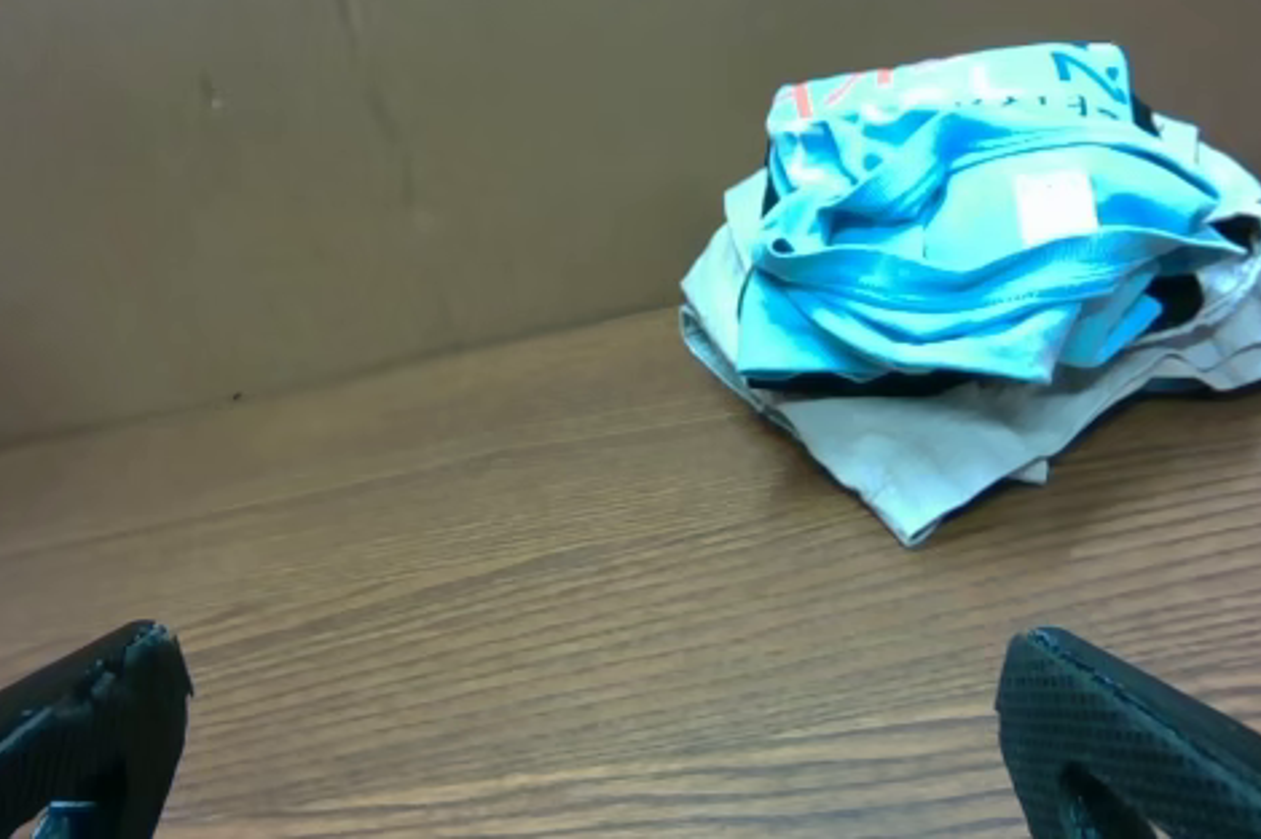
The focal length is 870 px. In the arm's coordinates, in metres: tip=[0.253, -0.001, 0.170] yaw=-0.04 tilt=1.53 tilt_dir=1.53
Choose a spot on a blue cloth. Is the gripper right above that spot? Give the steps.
Blue cloth: pixel (964, 213)
Where the gripper would land: below the image
Gap right in the image: about 0.136 m
Gap up in the image: about 0.261 m
Image right, in the arm's axes = (cos(yaw), sin(yaw)) = (cos(-0.04), sin(-0.04)) = (0.999, -0.040)
Image up, in the arm's axes = (-sin(yaw), cos(yaw)) = (0.040, 0.999)
Move = gap right * image right + gap up * image up = 0.136 * (0.999, -0.040) + 0.261 * (0.040, 0.999) = (0.146, 0.255) m
Target = tip + move = (0.253, -0.001) + (0.146, 0.255) = (0.399, 0.254) m
Distance to move = sqrt(0.146^2 + 0.255^2) = 0.294 m
Lined up (within 0.02 m)? 0.294 >= 0.02, so no
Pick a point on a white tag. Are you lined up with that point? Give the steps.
White tag: pixel (1055, 194)
Where the gripper would land: below the image
Gap right in the image: about 0.166 m
Gap up in the image: about 0.251 m
Image right, in the arm's axes = (cos(yaw), sin(yaw)) = (cos(-0.04), sin(-0.04)) = (0.999, -0.040)
Image up, in the arm's axes = (-sin(yaw), cos(yaw)) = (0.040, 0.999)
Move = gap right * image right + gap up * image up = 0.166 * (0.999, -0.040) + 0.251 * (0.040, 0.999) = (0.176, 0.244) m
Target = tip + move = (0.253, -0.001) + (0.176, 0.244) = (0.429, 0.243) m
Distance to move = sqrt(0.176^2 + 0.244^2) = 0.301 m
Lined up (within 0.02 m)? 0.301 >= 0.02, so no
